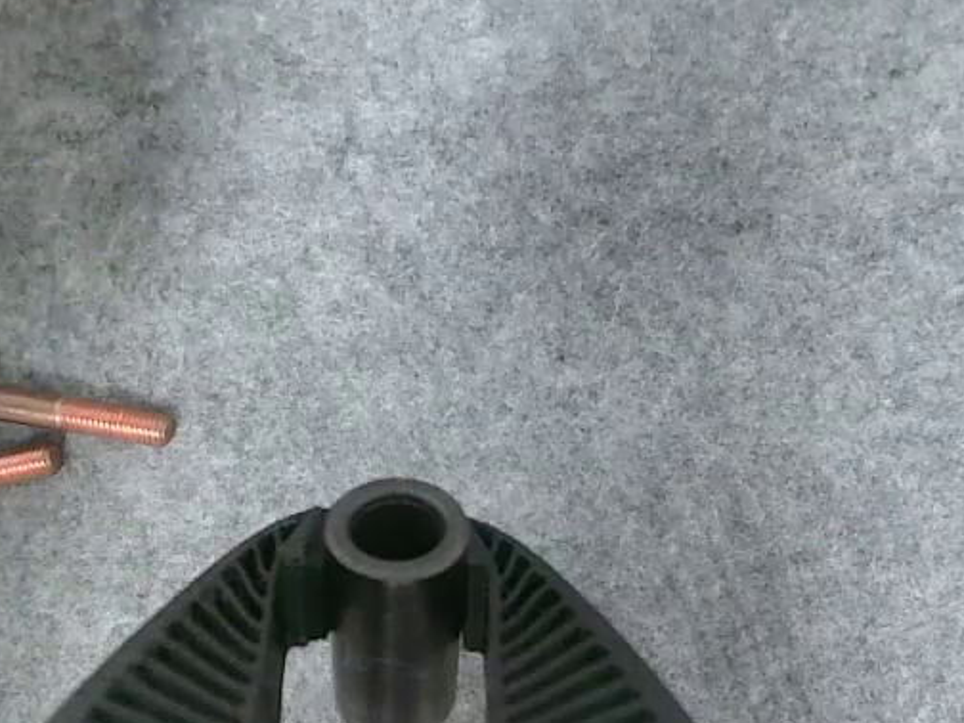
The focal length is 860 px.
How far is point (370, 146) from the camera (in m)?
0.23
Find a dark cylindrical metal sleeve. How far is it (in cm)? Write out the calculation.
Location: (396, 536)
Endpoints: (335, 611), (463, 611)
Apparent size = 463 - 335 = 128 px
Real size ≈ 1.8 cm
Distance from the camera = focal length · real size / apparent size = 860 · 1.8 / 128 = 12.1 cm
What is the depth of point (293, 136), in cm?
23.6
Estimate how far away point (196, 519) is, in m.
0.24
